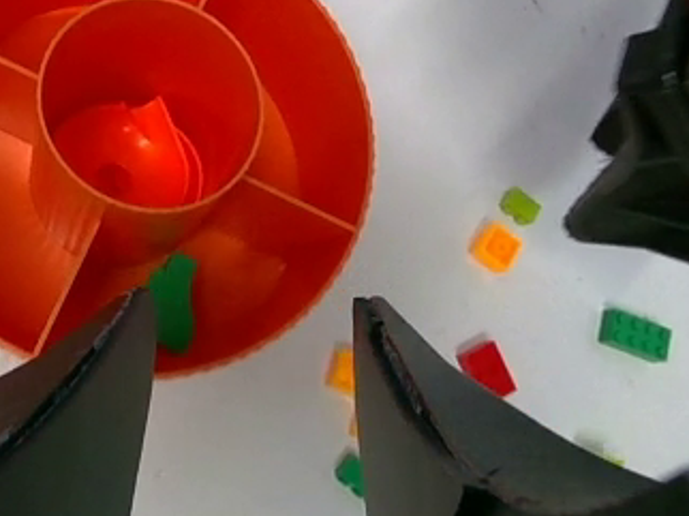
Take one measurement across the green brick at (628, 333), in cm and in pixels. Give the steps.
Physical size ≈ 3.4 cm
Endpoints: (601, 324), (668, 347)
Size in pixels = √((668 - 601)² + (347 - 324)²) = 71 px
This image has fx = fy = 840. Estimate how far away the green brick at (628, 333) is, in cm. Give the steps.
Distance from the camera = focal length · physical size / size in pixels = 840 · 3.4 / 71 = 40.2 cm
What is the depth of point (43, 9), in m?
0.310
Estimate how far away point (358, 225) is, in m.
0.261
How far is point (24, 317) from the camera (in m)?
0.288
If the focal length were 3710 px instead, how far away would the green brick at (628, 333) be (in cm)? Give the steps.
Distance from the camera = focal length · physical size / size in pixels = 3710 · 3.4 / 71 = 177.7 cm
